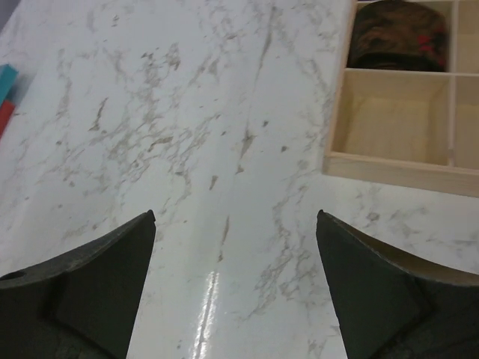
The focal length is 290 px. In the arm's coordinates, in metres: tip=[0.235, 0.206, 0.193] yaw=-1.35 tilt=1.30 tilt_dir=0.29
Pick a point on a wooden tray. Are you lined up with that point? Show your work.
Wooden tray: pixel (405, 129)
Going straight down, the gripper lands at: (279, 268)
Gap right in the image ≈ 0.156 m
Gap up in the image ≈ 0.147 m
Image right, in the arm's axes = (cos(yaw), sin(yaw)) = (cos(-1.35), sin(-1.35)) = (0.219, -0.976)
Image up, in the arm's axes = (-sin(yaw), cos(yaw)) = (0.976, 0.219)
Move = gap right × image right + gap up × image up = 0.156 × (0.219, -0.976) + 0.147 × (0.976, 0.219) = (0.178, -0.120) m
Goal = tip + move = (0.235, 0.206) + (0.178, -0.120) = (0.413, 0.086) m
Distance to move = √(0.178² + (-0.120)²) = 0.215 m
Lined up (within 0.02 m)? 0.215 ≥ 0.02, so no
